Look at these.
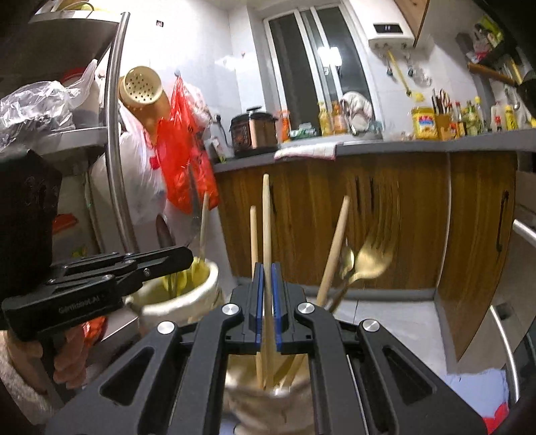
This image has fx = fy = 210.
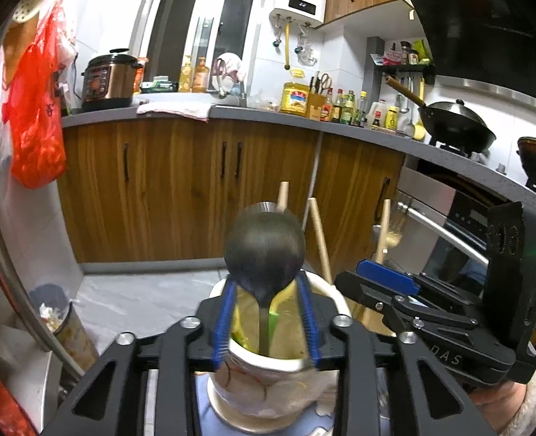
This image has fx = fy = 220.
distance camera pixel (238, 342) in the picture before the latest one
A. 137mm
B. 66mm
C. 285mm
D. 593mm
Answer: B. 66mm
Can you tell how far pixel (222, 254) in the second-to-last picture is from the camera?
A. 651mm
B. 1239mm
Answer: B. 1239mm
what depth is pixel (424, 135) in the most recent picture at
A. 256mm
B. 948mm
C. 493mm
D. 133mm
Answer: B. 948mm
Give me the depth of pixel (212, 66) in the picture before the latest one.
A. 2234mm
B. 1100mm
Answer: B. 1100mm
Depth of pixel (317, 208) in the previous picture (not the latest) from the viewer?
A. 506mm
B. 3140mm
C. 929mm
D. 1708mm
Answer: C. 929mm
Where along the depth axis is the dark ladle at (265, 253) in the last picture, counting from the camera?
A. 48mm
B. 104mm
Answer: B. 104mm
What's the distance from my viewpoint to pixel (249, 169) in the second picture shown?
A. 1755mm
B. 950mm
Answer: B. 950mm
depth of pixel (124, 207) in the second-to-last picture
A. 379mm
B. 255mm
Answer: A. 379mm
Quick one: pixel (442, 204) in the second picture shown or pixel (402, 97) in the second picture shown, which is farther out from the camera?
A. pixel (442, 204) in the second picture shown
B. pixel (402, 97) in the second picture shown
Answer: B. pixel (402, 97) in the second picture shown
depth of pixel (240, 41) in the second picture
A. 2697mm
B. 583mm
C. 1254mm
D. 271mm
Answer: C. 1254mm
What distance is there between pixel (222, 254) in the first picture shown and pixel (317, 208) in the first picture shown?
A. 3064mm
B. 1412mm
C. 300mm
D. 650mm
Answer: D. 650mm
